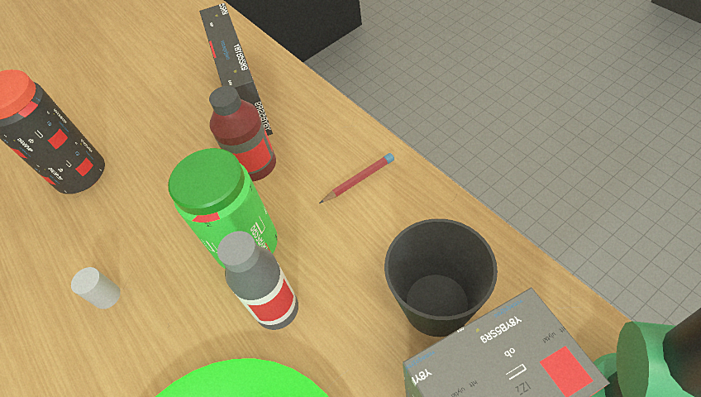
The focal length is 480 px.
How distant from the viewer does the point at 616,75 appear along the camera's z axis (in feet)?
5.07

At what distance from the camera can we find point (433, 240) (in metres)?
0.44

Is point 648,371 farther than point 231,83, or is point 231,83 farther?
point 231,83

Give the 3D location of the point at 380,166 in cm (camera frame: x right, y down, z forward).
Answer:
(3.5, -3.7, 55.9)

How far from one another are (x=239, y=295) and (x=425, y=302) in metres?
0.18

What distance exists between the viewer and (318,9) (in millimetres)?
1648

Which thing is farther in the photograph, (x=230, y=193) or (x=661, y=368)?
(x=230, y=193)

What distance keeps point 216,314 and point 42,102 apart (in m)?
0.29

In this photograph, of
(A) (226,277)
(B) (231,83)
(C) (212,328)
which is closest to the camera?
(A) (226,277)

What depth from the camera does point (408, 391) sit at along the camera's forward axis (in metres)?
0.32

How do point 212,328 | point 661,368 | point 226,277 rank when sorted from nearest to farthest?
point 661,368 < point 226,277 < point 212,328

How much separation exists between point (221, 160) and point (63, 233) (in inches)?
10.75

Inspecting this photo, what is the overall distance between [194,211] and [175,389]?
6.38 inches

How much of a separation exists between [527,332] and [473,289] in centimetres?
16.6

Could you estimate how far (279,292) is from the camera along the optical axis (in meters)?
0.42

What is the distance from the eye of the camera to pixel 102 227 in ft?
1.86

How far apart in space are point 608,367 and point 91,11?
2.952ft

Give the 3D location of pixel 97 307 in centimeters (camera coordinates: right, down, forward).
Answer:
(-26.4, 11.3, 50.5)

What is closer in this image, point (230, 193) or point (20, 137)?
point (230, 193)

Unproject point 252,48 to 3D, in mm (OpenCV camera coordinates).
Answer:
(-145, -222, 715)

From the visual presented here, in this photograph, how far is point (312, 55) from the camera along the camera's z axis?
5.774ft

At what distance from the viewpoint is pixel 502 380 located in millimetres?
267

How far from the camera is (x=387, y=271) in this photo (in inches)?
15.78
